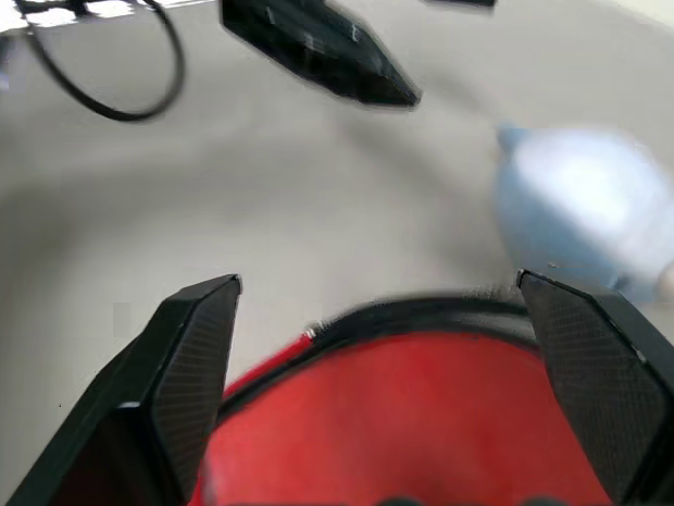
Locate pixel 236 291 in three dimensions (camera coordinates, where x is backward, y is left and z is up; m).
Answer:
(-0.106, 0.025, -0.009)

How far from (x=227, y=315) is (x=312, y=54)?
9.7cm

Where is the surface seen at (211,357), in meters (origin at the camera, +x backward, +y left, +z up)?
(-0.082, 0.024, -0.020)

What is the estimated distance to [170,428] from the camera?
0.064 m

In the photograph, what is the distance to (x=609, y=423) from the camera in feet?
0.234

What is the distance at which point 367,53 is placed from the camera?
0.464 ft

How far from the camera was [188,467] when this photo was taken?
0.232 ft

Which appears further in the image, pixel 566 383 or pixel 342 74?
pixel 342 74

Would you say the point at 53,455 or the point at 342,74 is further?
the point at 342,74

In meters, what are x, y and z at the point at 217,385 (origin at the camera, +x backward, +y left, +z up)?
(-0.087, 0.024, -0.027)

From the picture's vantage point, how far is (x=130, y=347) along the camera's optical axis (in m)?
0.069

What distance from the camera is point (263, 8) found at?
0.486ft

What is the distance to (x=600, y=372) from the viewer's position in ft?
0.240

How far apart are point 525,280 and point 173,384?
0.082 meters

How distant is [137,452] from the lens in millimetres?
60

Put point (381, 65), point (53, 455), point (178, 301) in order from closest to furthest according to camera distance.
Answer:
1. point (53, 455)
2. point (178, 301)
3. point (381, 65)

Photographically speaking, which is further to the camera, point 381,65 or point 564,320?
point 381,65

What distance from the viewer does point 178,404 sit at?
67 millimetres

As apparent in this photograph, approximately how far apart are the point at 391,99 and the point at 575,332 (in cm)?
10.2

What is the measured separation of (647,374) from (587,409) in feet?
0.061

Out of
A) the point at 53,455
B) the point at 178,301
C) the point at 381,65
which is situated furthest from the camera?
the point at 381,65

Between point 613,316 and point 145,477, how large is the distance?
7.9 centimetres
